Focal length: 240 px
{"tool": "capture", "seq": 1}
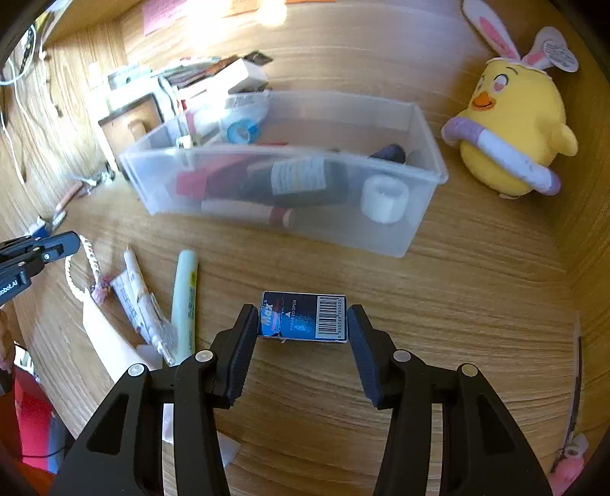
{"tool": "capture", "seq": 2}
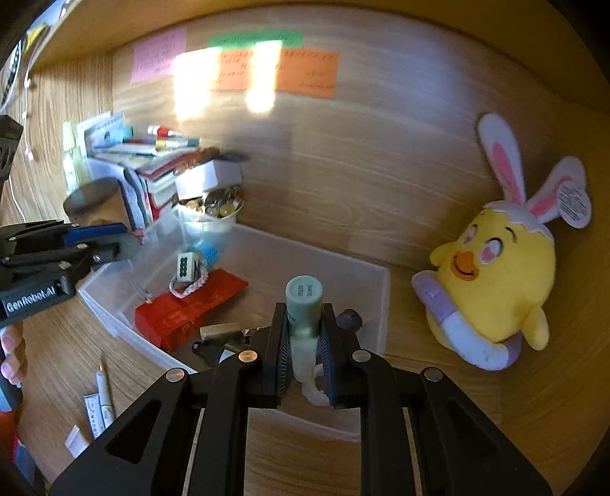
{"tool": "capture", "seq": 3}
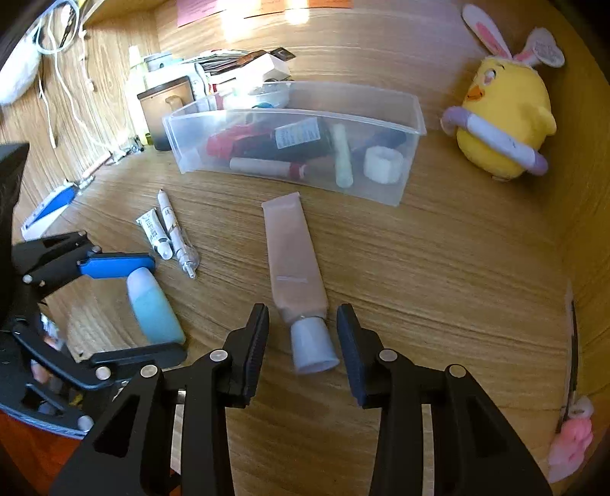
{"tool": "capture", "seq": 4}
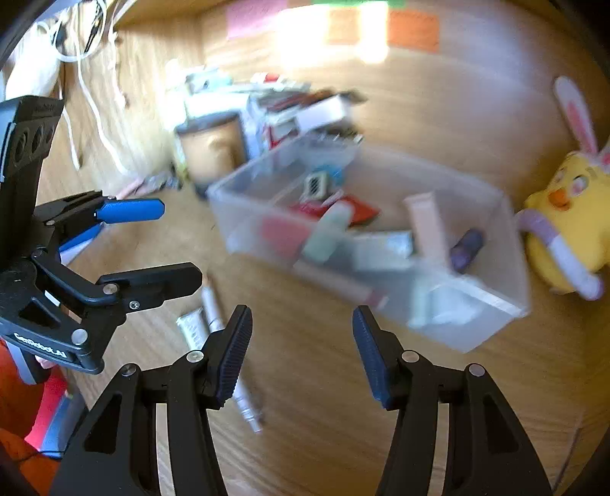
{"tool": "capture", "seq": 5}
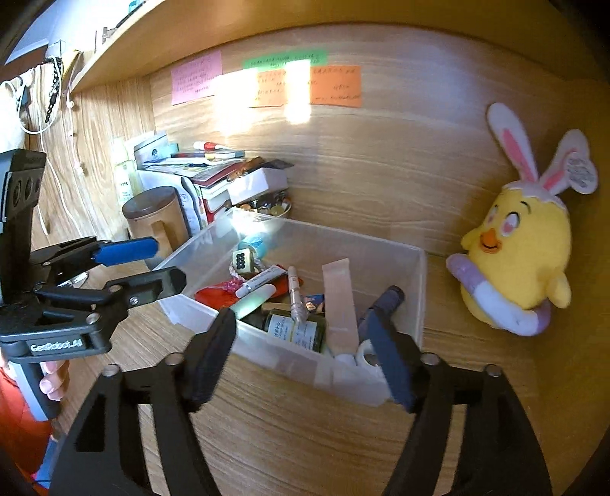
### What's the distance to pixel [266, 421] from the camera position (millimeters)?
Roughly 167 millimetres

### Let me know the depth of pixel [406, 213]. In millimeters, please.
Roughly 336 millimetres

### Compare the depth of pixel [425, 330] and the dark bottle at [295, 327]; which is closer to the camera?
The dark bottle at [295, 327]

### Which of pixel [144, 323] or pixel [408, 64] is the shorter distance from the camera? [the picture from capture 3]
Pixel [144, 323]

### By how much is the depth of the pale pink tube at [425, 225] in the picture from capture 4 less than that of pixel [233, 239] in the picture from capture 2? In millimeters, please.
52 millimetres

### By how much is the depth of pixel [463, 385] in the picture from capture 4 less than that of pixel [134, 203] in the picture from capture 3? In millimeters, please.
171 millimetres

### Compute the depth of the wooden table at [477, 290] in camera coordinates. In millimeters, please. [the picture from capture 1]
Roughly 137 millimetres

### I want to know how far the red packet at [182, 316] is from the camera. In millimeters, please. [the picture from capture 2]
Roughly 200 millimetres

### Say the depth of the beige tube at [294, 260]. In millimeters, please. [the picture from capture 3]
Roughly 144 millimetres

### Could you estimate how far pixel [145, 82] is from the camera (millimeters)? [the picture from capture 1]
Roughly 211 millimetres

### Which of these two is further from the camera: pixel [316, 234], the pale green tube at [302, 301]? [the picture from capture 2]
Pixel [316, 234]

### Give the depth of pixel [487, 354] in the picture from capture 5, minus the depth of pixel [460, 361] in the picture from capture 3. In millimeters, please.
89 millimetres

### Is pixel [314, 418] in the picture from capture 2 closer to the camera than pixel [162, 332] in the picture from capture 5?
Yep

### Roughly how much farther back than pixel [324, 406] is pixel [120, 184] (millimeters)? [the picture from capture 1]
Roughly 177 millimetres

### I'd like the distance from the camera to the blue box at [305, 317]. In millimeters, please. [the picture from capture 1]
Roughly 111 millimetres

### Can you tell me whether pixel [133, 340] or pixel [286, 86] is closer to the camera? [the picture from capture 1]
Pixel [133, 340]

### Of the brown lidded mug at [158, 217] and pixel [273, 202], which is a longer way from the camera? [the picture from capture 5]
Pixel [273, 202]

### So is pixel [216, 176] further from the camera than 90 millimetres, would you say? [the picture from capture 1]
Yep

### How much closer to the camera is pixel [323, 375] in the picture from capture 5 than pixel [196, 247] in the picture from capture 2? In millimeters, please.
100 millimetres

